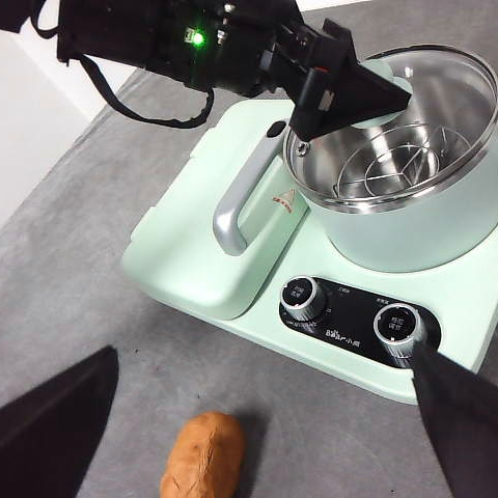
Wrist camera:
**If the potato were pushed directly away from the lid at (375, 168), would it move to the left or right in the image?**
Left.

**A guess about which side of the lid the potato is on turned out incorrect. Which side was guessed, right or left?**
Right.

